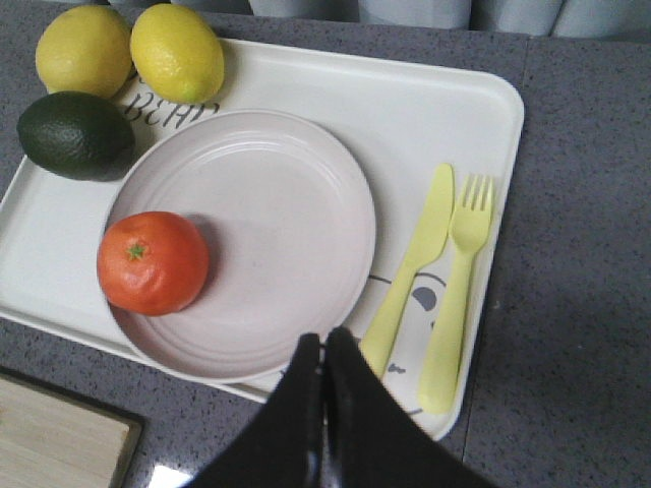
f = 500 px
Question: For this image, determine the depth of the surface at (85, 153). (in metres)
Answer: It's roughly 0.359 m from the lens.

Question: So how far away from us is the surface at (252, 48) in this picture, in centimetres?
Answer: Somewhere near 41.3 cm.

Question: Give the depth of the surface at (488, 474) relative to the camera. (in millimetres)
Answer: The surface at (488, 474) sits about 297 mm away.

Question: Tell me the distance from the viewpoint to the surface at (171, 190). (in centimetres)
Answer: Around 39.3 cm.

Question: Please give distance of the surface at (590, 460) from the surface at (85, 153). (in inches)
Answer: About 14.9 in.

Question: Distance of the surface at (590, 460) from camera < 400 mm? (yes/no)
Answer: yes

